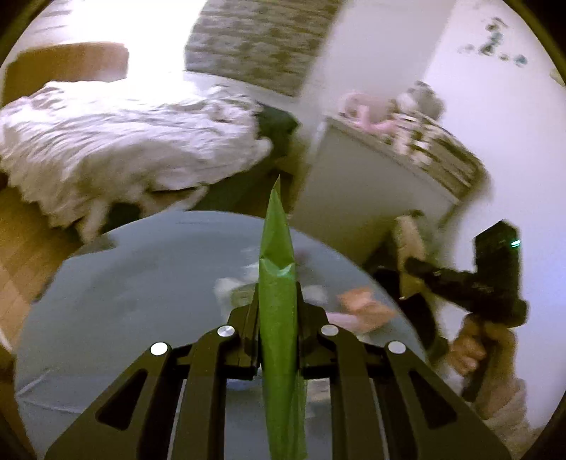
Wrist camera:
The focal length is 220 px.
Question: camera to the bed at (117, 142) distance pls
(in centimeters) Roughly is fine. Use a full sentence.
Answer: The depth of the bed at (117, 142) is 37 cm.

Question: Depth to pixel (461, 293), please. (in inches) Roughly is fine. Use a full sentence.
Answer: The camera sees pixel (461, 293) at a depth of 8 in.

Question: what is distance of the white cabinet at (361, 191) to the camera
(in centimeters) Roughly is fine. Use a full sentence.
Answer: The distance from the camera to the white cabinet at (361, 191) is 70 cm.

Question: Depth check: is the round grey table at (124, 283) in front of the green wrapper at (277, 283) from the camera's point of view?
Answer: no

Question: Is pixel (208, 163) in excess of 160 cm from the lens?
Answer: no

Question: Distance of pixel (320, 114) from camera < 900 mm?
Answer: no

